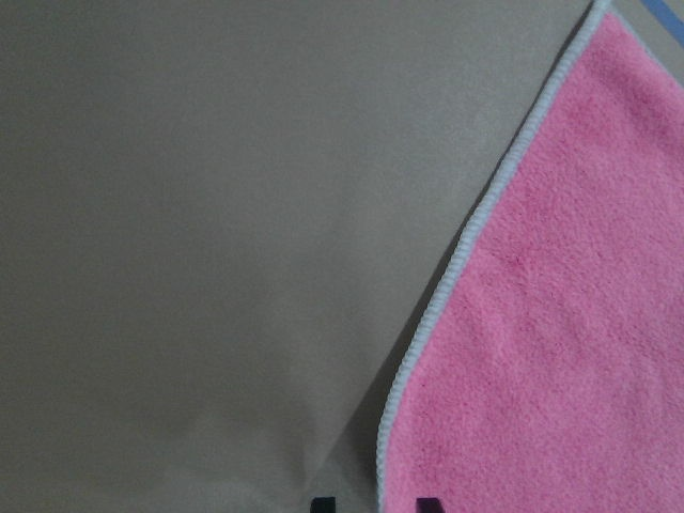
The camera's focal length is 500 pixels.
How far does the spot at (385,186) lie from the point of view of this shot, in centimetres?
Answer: 18.4 cm
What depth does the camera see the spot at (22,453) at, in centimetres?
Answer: 14.4 cm
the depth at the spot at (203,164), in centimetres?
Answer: 16.3 cm
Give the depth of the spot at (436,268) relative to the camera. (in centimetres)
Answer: 19.0 cm
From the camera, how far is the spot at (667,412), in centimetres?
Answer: 22.5 cm
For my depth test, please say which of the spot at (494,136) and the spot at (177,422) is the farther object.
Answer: The spot at (494,136)
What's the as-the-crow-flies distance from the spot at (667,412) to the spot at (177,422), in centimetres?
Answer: 21.3 cm
